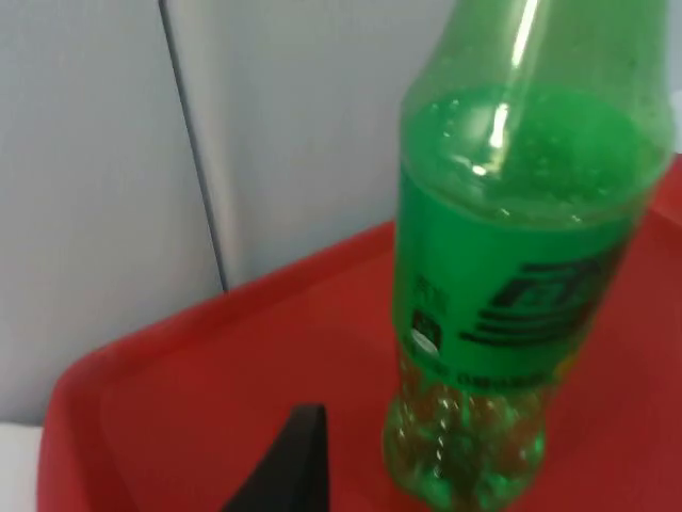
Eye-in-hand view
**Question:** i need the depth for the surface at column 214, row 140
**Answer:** 28.2 centimetres.

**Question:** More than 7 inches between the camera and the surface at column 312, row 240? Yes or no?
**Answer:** Yes.

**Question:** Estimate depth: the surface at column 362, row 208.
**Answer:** 37.1 centimetres.

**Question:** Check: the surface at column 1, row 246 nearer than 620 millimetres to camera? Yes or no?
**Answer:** Yes.

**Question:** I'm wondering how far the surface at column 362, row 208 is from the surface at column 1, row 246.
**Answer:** 18.6 centimetres.

